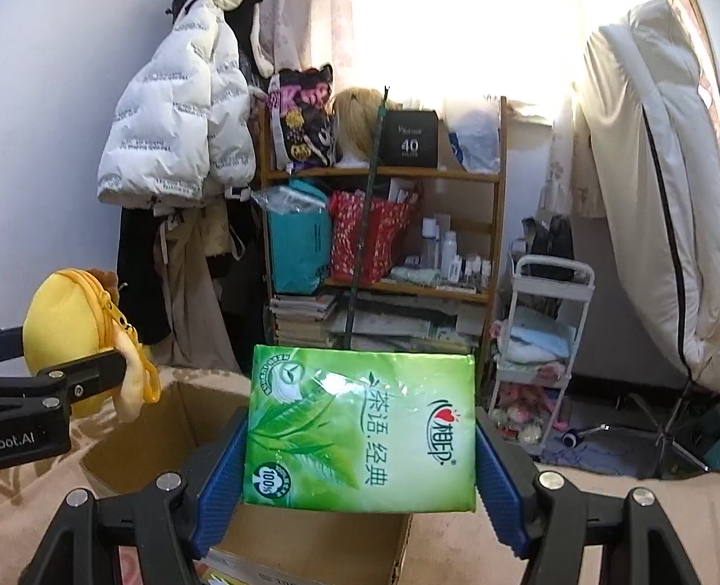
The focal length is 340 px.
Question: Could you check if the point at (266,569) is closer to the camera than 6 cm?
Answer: no

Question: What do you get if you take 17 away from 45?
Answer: 28

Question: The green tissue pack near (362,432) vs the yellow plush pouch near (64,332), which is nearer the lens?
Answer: the green tissue pack

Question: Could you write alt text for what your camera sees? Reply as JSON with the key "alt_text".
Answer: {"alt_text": "Two black gripper jaws with blue pads hold a green pack with leaf pictures above an open cardboard box, with shelves and hanging clothes behind."}

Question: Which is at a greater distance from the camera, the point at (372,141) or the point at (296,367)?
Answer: the point at (372,141)

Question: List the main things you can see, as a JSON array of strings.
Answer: ["green pack with leaf pictures", "yellow plush pouch", "open cardboard box", "white puffer jacket", "wooden shelves", "red patterned bag", "teal bag", "black box marked 40", "white rolling cart", "bottles", "curtains"]

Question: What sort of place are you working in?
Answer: It looks like a lived-in room at home, with a bright window, hanging clothes and a set of storage shelves.

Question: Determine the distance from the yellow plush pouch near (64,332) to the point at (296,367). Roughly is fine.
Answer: 12 cm

